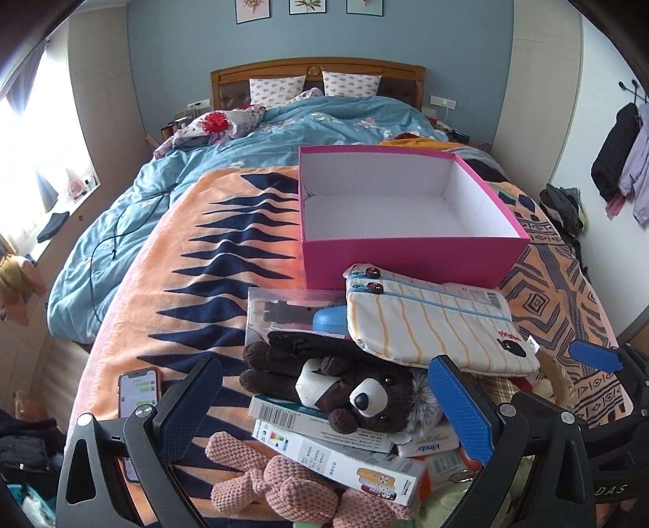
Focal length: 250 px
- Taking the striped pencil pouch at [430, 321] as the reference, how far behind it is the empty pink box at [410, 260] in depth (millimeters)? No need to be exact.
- 86 mm.
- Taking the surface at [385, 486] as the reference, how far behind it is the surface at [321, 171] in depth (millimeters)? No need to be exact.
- 296 mm.
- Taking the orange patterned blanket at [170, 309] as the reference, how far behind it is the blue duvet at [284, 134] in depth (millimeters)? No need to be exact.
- 577 mm.
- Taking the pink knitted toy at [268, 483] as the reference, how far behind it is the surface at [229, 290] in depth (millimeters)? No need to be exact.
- 177 mm.
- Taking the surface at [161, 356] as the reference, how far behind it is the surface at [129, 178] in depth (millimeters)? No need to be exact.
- 1472 mm.
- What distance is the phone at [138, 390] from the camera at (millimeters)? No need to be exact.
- Roughly 224 mm from the viewpoint.
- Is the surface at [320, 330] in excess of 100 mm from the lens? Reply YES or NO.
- YES
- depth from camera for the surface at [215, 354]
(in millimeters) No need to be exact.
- Close to 264 mm.
